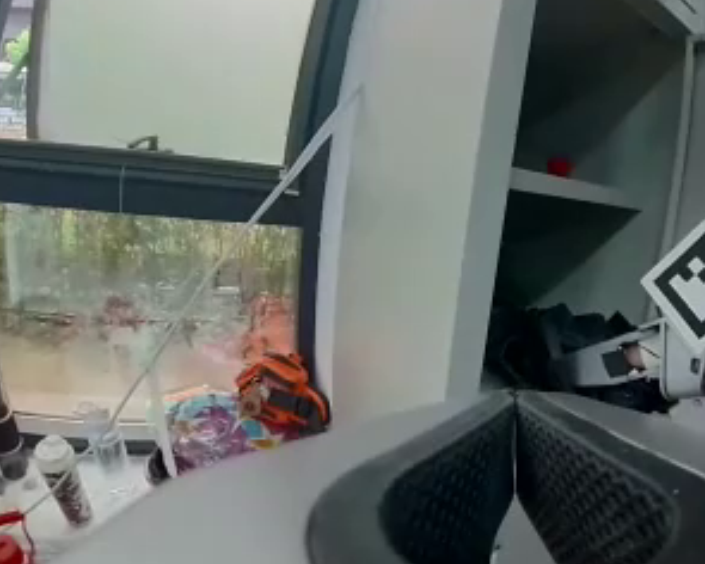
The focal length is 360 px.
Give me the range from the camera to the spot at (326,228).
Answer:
It's about 0.85 m away.
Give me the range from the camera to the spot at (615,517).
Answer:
It's about 0.06 m away.
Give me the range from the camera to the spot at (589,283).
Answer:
It's about 0.44 m away.
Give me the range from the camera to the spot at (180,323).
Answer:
It's about 0.97 m away.
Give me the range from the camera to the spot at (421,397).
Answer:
It's about 0.31 m away.
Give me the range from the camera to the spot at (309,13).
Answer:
It's about 0.84 m away.
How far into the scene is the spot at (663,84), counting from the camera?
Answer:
That's 0.29 m.
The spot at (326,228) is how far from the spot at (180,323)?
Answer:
Roughly 0.46 m.
